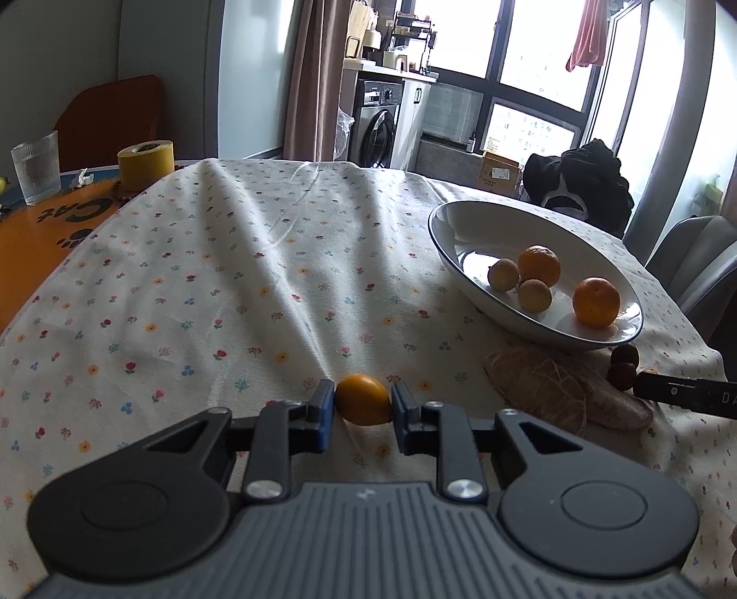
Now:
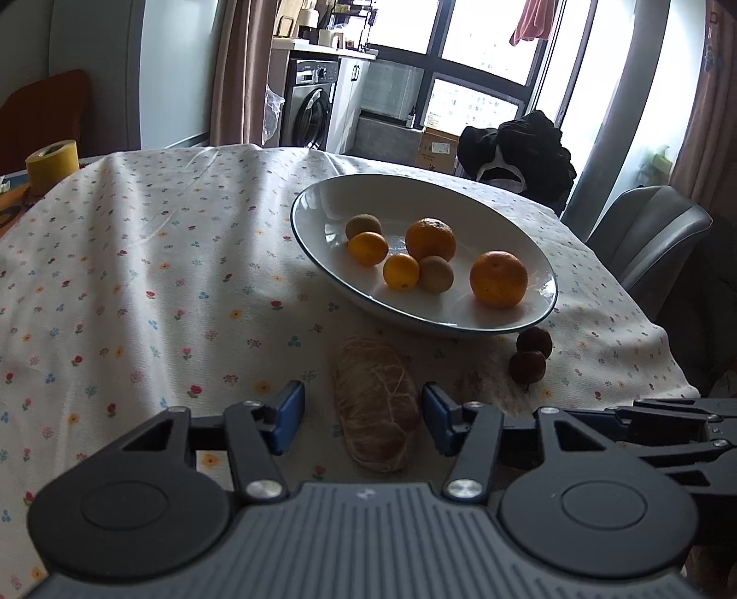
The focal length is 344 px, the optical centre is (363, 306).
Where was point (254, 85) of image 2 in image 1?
[327, 104]
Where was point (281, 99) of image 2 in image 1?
[351, 119]
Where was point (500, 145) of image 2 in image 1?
[563, 173]
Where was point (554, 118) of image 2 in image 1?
[611, 146]
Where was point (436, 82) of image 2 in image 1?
[495, 107]
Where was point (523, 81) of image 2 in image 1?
[579, 107]
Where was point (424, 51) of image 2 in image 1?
[483, 75]
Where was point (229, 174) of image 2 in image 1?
[338, 190]
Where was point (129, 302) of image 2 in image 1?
[281, 304]
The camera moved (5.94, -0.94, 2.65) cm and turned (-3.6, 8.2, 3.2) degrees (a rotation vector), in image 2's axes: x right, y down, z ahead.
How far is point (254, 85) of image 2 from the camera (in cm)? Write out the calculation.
In image 1: (327, 104)
Lens distortion: too large to triangulate
Depth: about 99.0 cm
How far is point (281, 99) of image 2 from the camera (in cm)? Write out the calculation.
In image 1: (351, 119)
Lens distortion: too large to triangulate
Depth: about 121.9 cm
